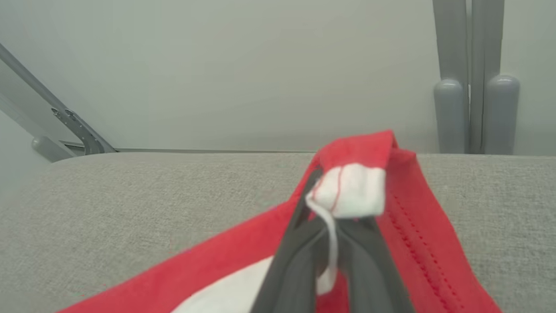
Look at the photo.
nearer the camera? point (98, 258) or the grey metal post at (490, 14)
point (98, 258)
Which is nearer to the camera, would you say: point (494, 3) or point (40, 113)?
point (494, 3)
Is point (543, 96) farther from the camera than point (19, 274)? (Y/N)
Y
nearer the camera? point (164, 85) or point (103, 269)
point (103, 269)
